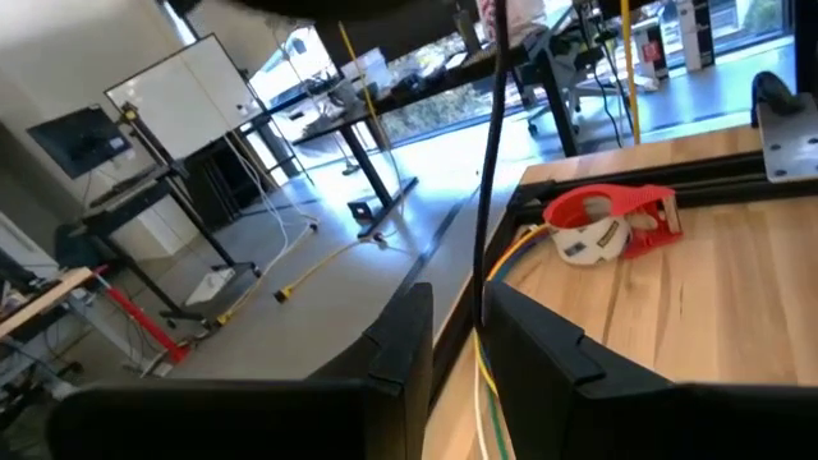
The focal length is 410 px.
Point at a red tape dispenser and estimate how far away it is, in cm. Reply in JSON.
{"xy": [620, 216], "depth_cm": 43.3}
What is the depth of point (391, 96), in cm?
201.4
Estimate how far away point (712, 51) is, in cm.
254.9
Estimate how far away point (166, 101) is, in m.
3.540
